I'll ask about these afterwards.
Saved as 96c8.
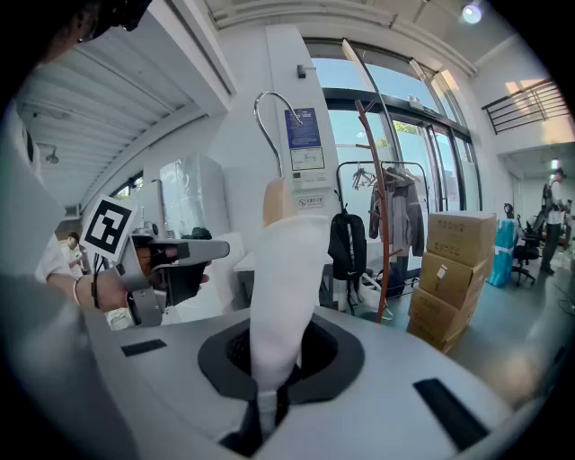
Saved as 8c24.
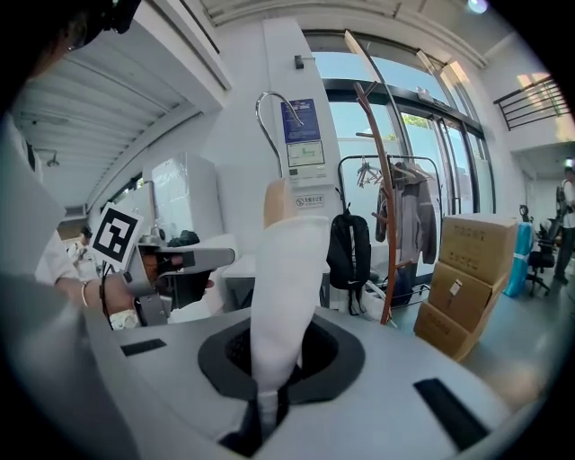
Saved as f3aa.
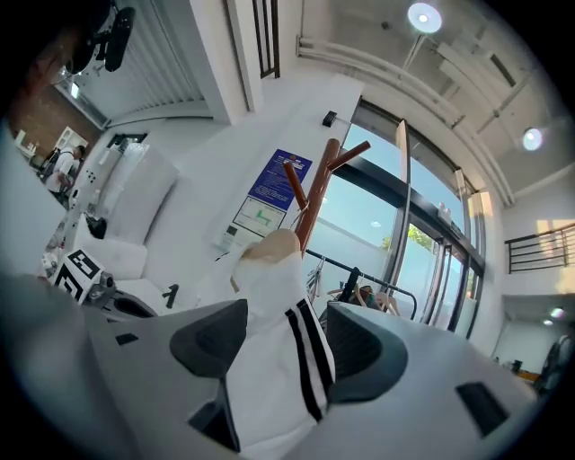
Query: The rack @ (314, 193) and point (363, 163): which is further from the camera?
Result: I'd go with point (363, 163).
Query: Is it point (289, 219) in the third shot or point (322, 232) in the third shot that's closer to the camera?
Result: Point (289, 219) in the third shot is closer.
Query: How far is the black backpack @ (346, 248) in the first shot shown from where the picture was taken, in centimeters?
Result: It's roughly 105 centimetres from the lens.
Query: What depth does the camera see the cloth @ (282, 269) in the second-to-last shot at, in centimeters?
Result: I'd say 7 centimetres.
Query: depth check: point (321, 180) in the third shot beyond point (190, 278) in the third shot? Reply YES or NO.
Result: NO
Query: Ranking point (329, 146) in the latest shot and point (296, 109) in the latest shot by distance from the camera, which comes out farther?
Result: Point (296, 109) in the latest shot is further.
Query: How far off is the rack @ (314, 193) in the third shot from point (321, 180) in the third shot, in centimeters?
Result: Around 4 centimetres, point to point.
